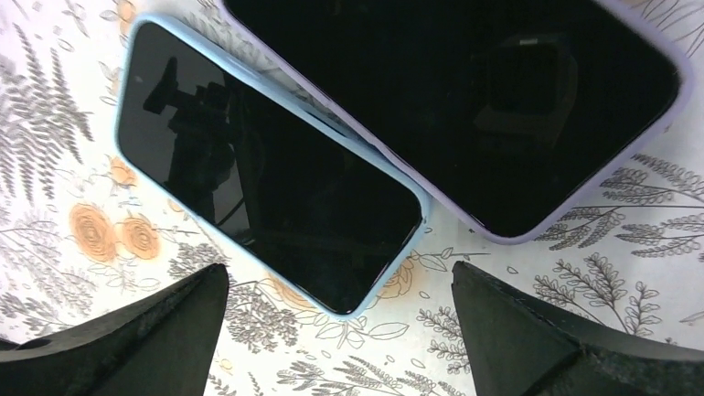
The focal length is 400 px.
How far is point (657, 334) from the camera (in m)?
0.140
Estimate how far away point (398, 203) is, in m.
0.149
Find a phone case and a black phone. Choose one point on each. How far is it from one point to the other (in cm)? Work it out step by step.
Phone case: pixel (336, 132), depth ≈ 14.9 cm
Black phone: pixel (276, 185), depth ≈ 16.7 cm
Difference across the image ≈ 3.1 cm
Depth difference = 16.7 - 14.9 = 1.8 cm
Distance = √(difference across the image² + depth difference²) = √(3.1² + 1.8²) = 3.6 cm
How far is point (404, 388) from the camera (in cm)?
19.2
